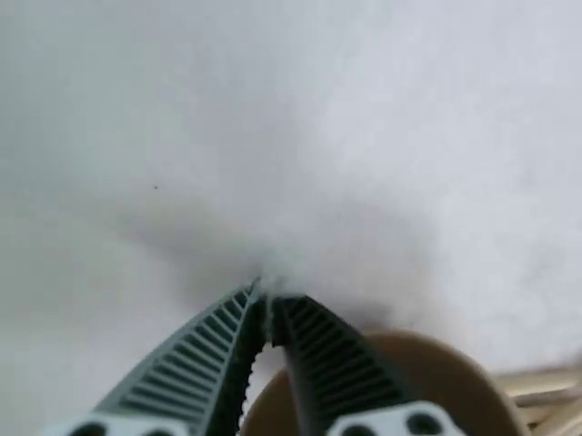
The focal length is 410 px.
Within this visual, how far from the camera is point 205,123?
9.4cm

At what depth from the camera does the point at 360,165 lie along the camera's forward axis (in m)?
0.10

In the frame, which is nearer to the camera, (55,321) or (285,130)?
(285,130)

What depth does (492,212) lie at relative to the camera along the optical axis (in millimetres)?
104

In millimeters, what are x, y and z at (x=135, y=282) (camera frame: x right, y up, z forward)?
(-46, -18, 120)

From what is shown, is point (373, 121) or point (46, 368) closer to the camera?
point (373, 121)

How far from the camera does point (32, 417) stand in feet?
0.53

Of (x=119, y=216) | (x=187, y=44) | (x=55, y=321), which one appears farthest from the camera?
(x=55, y=321)

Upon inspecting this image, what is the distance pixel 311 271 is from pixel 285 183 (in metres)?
0.03

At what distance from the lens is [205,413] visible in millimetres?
82

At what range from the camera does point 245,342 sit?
0.10 m

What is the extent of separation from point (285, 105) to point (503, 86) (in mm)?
47

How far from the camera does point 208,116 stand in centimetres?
9.3

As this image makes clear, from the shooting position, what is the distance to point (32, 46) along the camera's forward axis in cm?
8.6

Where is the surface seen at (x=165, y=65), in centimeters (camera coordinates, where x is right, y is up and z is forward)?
(-2.7, 3.3, 8.7)

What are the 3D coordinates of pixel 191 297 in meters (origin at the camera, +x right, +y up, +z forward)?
(-0.030, -0.023, 0.123)

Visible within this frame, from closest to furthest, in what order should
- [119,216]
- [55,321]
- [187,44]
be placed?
[187,44] → [119,216] → [55,321]

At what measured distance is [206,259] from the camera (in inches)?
4.52

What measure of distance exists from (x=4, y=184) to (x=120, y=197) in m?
0.03

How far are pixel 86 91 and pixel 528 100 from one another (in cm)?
9.6

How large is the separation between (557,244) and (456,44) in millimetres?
62

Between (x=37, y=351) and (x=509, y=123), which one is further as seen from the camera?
(x=37, y=351)

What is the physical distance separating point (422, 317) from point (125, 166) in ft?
0.31
